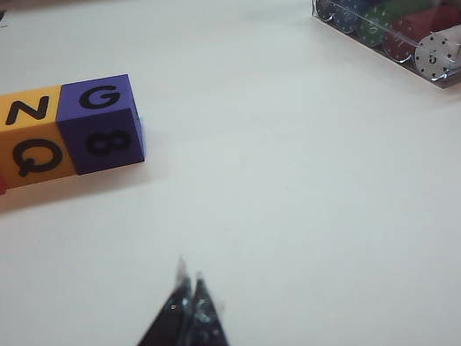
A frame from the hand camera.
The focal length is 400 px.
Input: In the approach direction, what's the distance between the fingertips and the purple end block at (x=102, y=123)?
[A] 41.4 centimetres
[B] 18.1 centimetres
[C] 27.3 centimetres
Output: B
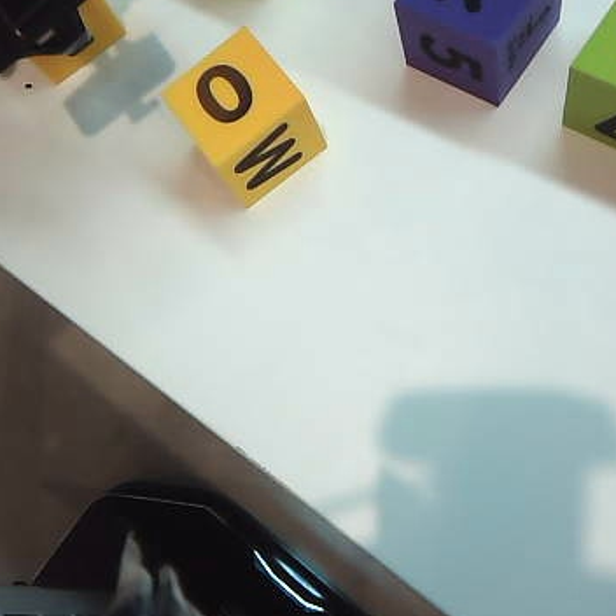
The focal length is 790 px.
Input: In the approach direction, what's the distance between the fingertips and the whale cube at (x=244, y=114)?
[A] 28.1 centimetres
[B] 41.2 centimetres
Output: A
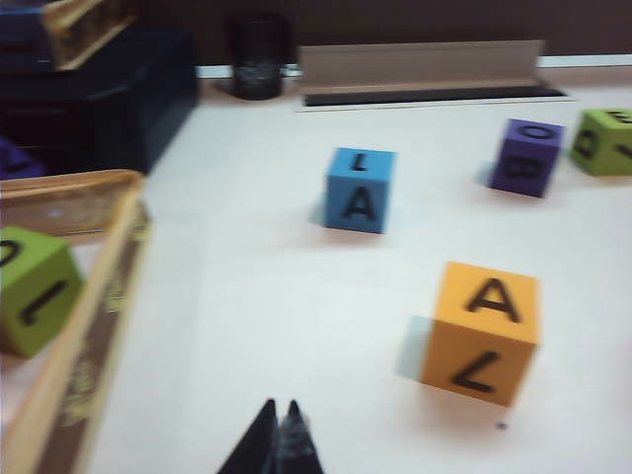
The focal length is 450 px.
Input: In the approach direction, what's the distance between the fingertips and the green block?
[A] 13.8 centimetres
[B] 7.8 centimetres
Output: A
